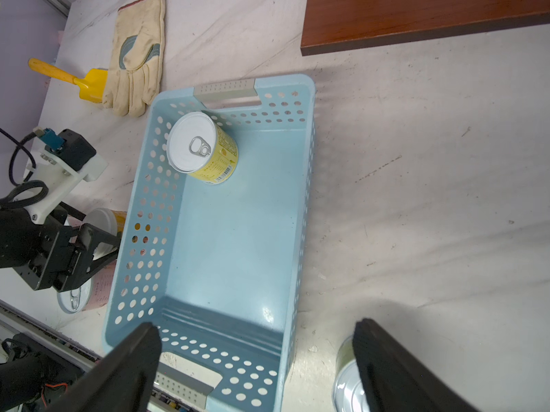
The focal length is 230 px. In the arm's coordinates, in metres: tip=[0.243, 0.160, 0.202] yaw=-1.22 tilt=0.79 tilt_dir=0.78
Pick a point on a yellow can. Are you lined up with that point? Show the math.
Yellow can: at (201, 150)
Spot straight below the gripper: (318, 289)
Gap right in the picture ≈ -0.122 m
Gap up in the picture ≈ 0.149 m
Picture right, in the arm's axes = (cos(yaw), sin(yaw)) = (cos(-1.22), sin(-1.22)) = (0.344, -0.939)
Picture up, in the arm's axes = (-sin(yaw), cos(yaw)) = (0.939, 0.344)
Move = gap right × picture right + gap up × picture up = -0.122 × (0.344, -0.939) + 0.149 × (0.939, 0.344) = (0.098, 0.166) m
New position = tip + move = (0.243, 0.160) + (0.098, 0.166) = (0.341, 0.326) m
Length of the move = √(0.098² + 0.166²) = 0.193 m
Lined up (within 0.02 m)? 0.193 ≥ 0.02, so no
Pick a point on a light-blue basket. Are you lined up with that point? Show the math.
Light-blue basket: at (206, 276)
Spot straight below the gripper: (318, 289)
Gap right in the picture ≈ -0.148 m
Gap up in the picture ≈ 0.008 m
Picture right, in the arm's axes = (cos(yaw), sin(yaw)) = (cos(-1.22), sin(-1.22)) = (0.344, -0.939)
Picture up, in the arm's axes = (-sin(yaw), cos(yaw)) = (0.939, 0.344)
Move = gap right × picture right + gap up × picture up = -0.148 × (0.344, -0.939) + 0.008 × (0.939, 0.344) = (-0.043, 0.142) m
New position = tip + move = (0.243, 0.160) + (-0.043, 0.142) = (0.200, 0.302) m
Length of the move = √((-0.043)² + 0.142²) = 0.148 m
Lined up (within 0.02 m)? 0.148 ≥ 0.02, so no
